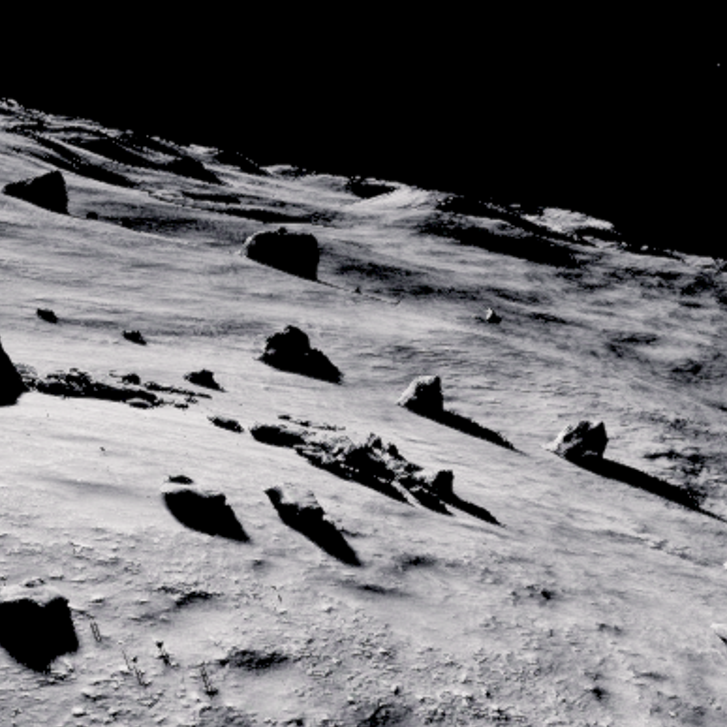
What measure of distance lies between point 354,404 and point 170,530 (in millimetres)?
24365

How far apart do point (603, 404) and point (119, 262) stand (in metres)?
54.5

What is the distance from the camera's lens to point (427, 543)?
9.85 meters

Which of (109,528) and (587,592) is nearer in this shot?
(109,528)

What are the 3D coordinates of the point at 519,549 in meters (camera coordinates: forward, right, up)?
(11.48, 3.07, -3.70)

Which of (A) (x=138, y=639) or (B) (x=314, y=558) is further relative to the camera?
(B) (x=314, y=558)

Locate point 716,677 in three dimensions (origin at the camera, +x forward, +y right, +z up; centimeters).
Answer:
(773, 483, -430)

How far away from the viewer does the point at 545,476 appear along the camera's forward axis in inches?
967

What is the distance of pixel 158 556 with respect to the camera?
6.27 metres

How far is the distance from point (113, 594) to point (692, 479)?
110ft

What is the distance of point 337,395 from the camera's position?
109 ft

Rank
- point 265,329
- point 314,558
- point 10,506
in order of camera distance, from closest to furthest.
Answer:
point 10,506 < point 314,558 < point 265,329

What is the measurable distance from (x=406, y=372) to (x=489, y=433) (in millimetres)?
13084

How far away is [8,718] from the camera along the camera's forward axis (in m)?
3.47

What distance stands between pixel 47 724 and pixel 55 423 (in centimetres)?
830

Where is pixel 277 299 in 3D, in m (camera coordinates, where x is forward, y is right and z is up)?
(66.31, -9.35, 6.42)

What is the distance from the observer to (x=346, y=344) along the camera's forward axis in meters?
50.4

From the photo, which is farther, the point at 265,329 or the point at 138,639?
the point at 265,329

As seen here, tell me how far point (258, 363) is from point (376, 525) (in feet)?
97.9

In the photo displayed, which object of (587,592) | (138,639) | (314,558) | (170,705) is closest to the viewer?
(170,705)

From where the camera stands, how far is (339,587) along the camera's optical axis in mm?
6913

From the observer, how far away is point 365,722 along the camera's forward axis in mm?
4526

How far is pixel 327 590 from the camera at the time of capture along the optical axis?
671cm
